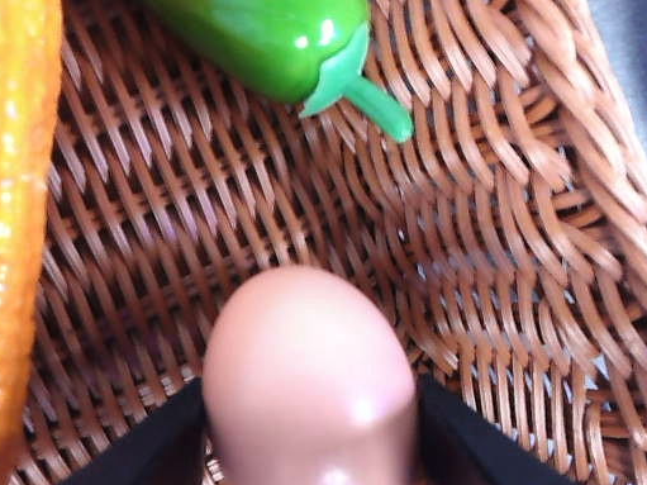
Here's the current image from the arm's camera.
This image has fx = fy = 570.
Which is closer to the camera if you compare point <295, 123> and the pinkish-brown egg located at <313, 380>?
The pinkish-brown egg located at <313, 380>.
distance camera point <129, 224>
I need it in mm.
141 mm.
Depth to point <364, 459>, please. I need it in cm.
10.7 cm.
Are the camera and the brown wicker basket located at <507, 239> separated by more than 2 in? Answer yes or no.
Yes.
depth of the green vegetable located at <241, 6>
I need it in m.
0.109 m.
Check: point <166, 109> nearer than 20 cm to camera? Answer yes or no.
Yes.
